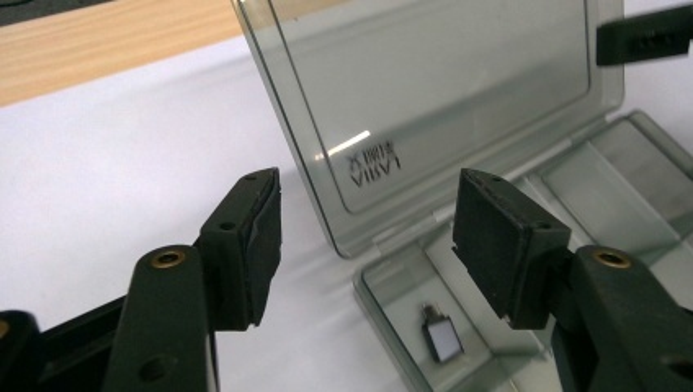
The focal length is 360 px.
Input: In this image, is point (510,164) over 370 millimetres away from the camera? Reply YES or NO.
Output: NO
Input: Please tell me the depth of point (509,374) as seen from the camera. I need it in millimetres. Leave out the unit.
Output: 171
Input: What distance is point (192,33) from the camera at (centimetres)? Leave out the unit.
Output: 27.6
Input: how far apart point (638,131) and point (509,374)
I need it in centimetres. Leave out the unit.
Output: 15.5
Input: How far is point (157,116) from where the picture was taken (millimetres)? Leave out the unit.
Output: 216
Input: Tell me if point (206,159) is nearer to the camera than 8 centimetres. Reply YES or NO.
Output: NO
